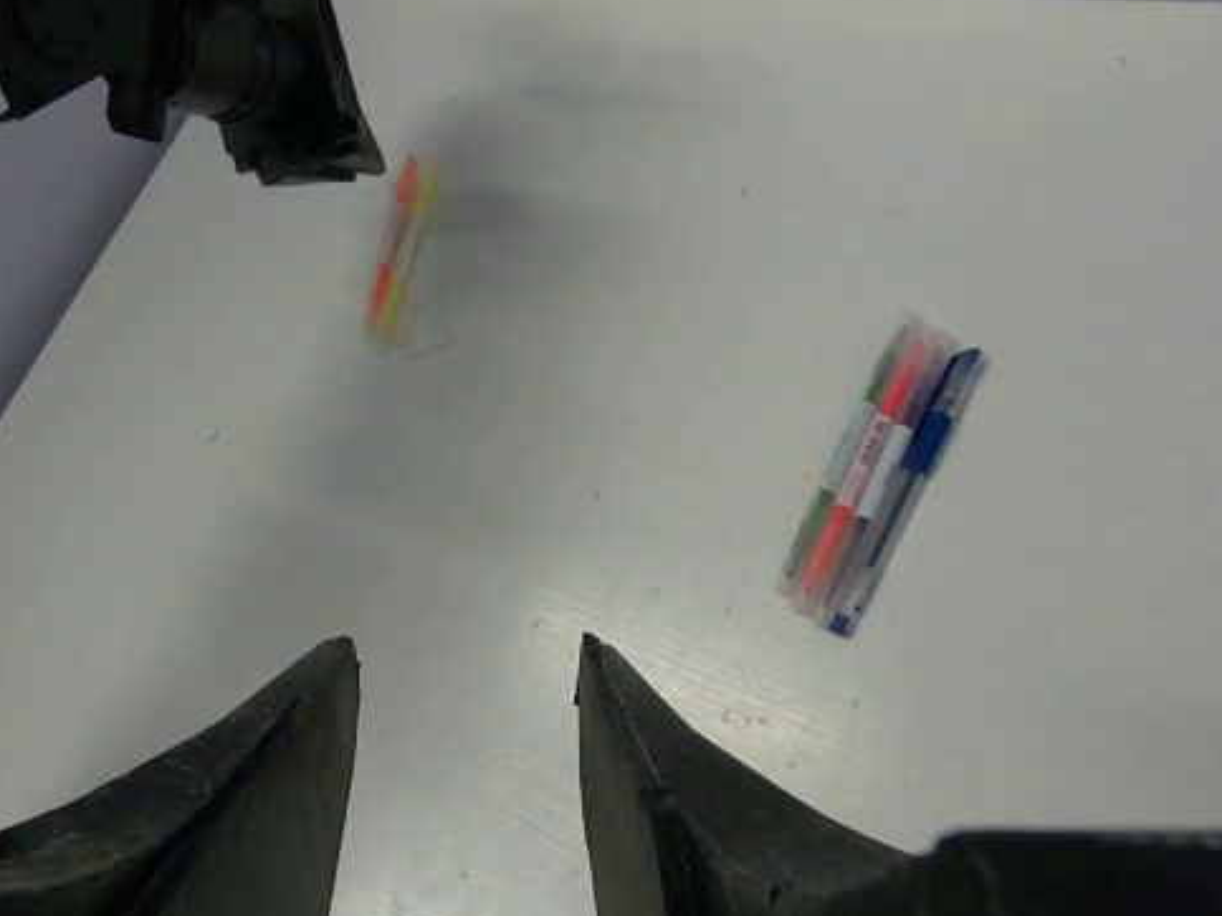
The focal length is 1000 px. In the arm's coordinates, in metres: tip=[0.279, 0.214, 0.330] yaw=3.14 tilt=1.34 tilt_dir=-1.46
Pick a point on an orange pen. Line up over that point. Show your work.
Orange pen: at (909, 375)
Where the gripper would land: (815, 883)
Offset right in the picture ≈ 0.074 m
Offset up in the picture ≈ 0.228 m
Picture right, in the arm's axes = (cos(yaw), sin(yaw)) = (cos(3.14), sin(3.14)) = (-1.000, 0.002)
Picture up, in the arm's axes = (-sin(yaw), cos(yaw)) = (-0.002, -1.000)
Move = offset right × picture right + offset up × picture up = 0.074 × (-1.000, 0.002) + 0.228 × (-0.002, -1.000) = (-0.074, -0.228) m
New position = tip + move = (0.279, 0.214) + (-0.074, -0.228) = (0.205, -0.014) m
Distance to move = √((-0.074)² + (-0.228)²) = 0.240 m
Lined up before the move (within 0.02 m)? 0.240 ≥ 0.02, so no
